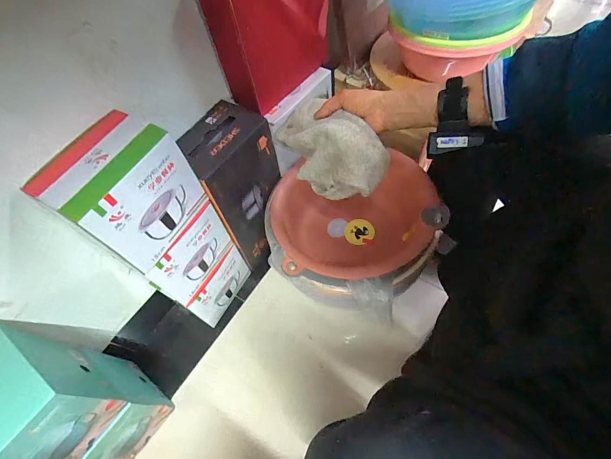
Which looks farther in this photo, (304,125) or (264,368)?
(264,368)

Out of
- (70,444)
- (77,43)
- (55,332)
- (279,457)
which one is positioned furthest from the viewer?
(279,457)

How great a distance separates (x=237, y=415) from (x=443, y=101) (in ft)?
2.34

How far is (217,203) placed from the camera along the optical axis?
0.60 meters

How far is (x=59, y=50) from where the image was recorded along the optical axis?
41.4 cm

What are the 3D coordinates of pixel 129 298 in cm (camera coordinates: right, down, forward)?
(-37.5, 14.6, 68.1)

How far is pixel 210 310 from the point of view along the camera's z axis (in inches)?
28.85

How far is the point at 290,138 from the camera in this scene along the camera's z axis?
1.775 ft

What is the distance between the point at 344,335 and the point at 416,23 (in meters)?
0.71

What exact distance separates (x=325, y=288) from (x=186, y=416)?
0.44 metres

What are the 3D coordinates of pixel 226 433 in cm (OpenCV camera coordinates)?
(-16.7, 43.1, 67.4)

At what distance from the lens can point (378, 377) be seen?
690mm

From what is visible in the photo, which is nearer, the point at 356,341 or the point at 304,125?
the point at 304,125

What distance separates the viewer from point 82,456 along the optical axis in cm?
50.5

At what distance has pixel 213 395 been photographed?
2.345ft

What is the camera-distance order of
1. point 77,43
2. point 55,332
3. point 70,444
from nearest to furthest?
point 77,43 → point 70,444 → point 55,332

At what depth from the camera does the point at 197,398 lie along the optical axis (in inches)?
28.15

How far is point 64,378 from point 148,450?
0.33 metres

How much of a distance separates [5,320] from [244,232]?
413 millimetres

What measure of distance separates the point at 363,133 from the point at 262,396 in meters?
0.59

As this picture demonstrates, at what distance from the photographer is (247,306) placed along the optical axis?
2.521ft

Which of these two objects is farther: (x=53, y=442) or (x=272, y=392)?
(x=272, y=392)

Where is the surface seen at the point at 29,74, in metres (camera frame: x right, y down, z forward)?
(-0.356, -0.200, 0.411)
